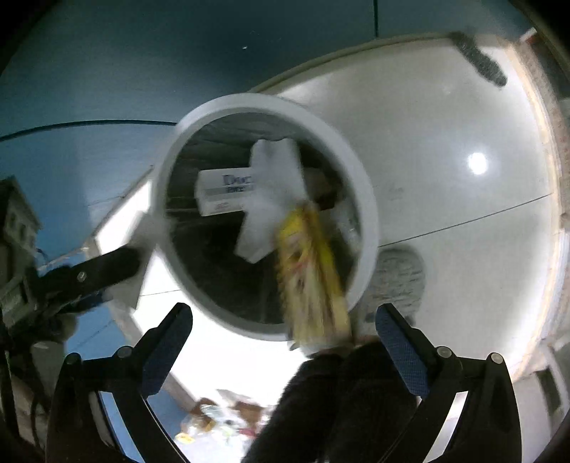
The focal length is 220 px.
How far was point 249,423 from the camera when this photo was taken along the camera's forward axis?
0.663 metres

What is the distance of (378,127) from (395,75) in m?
0.108

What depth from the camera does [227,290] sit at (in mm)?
272

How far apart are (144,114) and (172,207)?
5.97 inches

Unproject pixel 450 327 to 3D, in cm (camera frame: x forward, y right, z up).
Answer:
(35.0, 36.0, -19.6)

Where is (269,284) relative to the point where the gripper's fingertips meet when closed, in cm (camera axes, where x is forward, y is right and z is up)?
(16.2, -2.4, -2.6)

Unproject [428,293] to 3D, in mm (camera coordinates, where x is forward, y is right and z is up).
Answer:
(353, 278, -108)

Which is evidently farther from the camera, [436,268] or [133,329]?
[133,329]

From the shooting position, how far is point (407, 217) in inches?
13.14

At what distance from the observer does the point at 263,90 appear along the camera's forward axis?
330mm

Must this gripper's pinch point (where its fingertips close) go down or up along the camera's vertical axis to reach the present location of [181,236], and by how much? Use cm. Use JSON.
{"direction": "up", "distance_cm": 3.9}

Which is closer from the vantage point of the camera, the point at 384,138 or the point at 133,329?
the point at 384,138

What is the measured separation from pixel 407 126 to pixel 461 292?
33.1cm

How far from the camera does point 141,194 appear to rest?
0.543 meters

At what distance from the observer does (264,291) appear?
28.3cm

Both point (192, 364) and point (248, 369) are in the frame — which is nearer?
point (248, 369)

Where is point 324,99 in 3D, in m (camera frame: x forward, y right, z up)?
(0.315, 0.066, 0.237)

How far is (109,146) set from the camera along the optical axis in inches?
9.29

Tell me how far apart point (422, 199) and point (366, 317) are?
0.841 ft

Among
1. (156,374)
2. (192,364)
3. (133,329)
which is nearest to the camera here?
(156,374)

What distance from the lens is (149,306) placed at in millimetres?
757

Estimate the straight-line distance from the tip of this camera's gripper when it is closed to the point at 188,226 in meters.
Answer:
0.193

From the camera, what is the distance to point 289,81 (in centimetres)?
31.5

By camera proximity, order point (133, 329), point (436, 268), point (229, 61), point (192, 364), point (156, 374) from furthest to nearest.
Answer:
point (133, 329)
point (192, 364)
point (436, 268)
point (229, 61)
point (156, 374)

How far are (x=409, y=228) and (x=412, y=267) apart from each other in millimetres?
75

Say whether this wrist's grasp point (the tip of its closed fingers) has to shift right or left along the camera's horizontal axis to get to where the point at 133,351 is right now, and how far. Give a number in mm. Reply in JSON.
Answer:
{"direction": "left", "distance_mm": 59}

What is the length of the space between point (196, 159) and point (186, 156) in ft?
0.052
